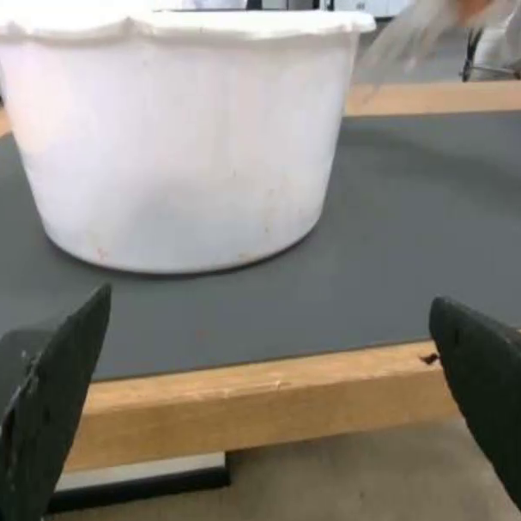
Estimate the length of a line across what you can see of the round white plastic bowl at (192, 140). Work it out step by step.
Actual size ≈ 17.5 cm
Endpoints: (15, 135), (335, 145)
Apparent size = √((335 − 15)² + (145 − 135)²) = 320 px
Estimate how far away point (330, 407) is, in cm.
18.0
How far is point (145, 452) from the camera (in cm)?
17.8
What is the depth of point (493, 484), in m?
1.138
